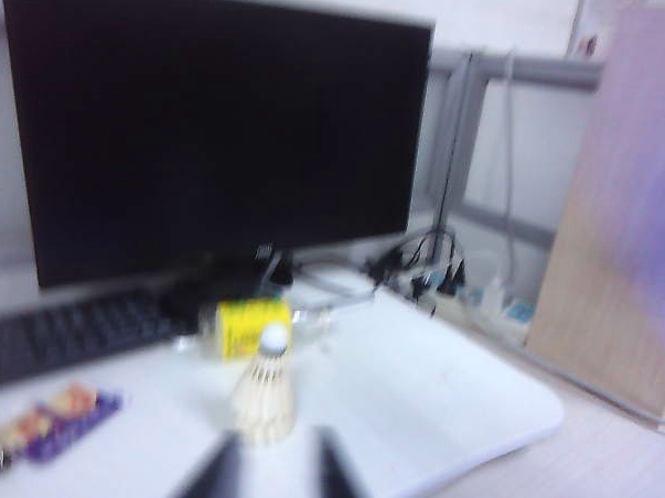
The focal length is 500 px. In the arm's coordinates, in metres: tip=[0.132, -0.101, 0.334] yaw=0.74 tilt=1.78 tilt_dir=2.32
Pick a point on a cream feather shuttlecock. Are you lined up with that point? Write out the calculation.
Cream feather shuttlecock: pixel (263, 398)
Spot straight below the gripper: below the image
Offset right in the image ~ -0.039 m
Offset up in the image ~ 0.337 m
Image right, in the arm's axes = (cos(yaw), sin(yaw)) = (cos(0.74), sin(0.74)) = (0.738, 0.674)
Image up, in the arm's axes = (-sin(yaw), cos(yaw)) = (-0.674, 0.738)
Move = offset right * image right + offset up * image up = -0.039 * (0.738, 0.674) + 0.337 * (-0.674, 0.738) = (-0.256, 0.222) m
New position = tip + move = (0.132, -0.101) + (-0.256, 0.222) = (-0.124, 0.121) m
Length of the move = sqrt((-0.256)**2 + 0.222**2) = 0.339 m
Lined up (within 0.02 m)? 0.339 >= 0.02, so no
